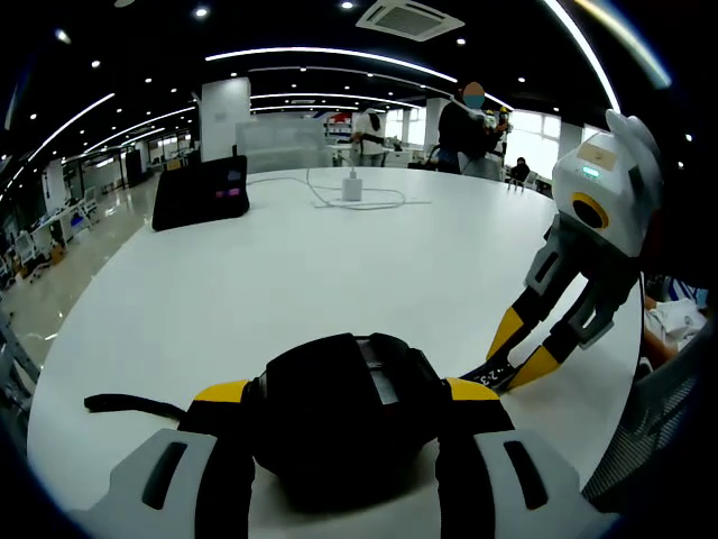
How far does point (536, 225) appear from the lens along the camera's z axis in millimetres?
571

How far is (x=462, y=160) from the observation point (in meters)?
1.272

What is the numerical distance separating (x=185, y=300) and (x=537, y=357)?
0.343 metres

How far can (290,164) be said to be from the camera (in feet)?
3.379

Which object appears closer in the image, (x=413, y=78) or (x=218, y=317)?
(x=218, y=317)

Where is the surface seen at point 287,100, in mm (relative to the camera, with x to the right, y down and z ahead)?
(-1767, -4649, 5008)

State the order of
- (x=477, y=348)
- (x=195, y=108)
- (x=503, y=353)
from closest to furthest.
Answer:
(x=503, y=353), (x=477, y=348), (x=195, y=108)

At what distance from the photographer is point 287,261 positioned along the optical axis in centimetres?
30.5

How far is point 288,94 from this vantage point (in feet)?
15.814

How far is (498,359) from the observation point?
6.12 inches

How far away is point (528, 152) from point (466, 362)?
627.8 centimetres

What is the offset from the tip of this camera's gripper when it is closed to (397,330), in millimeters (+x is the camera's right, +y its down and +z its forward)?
(37, -5, 96)

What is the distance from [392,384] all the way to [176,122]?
6.351m

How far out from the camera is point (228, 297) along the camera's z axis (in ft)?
0.776

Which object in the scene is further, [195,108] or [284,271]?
[195,108]

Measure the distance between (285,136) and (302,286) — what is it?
1024 mm

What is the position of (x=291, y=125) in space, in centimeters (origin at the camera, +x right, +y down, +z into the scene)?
(-30.4, -72.2, 97.5)

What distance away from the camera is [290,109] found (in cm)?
513.7

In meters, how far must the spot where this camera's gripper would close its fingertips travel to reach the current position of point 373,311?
0.120

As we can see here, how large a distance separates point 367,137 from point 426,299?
278.6 centimetres

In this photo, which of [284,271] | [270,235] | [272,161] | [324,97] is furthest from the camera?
[324,97]

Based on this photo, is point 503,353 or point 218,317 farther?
point 218,317

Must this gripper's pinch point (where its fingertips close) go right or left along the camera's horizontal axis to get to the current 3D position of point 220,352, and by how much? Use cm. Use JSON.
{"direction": "left", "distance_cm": 11.8}

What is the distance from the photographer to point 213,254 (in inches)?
12.34

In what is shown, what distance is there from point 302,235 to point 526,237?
1.667ft

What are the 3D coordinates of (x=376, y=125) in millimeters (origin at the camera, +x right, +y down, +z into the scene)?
(277, -1764, 2443)

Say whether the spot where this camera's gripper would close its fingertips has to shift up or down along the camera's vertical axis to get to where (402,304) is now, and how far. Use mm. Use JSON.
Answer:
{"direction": "up", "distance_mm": 25}
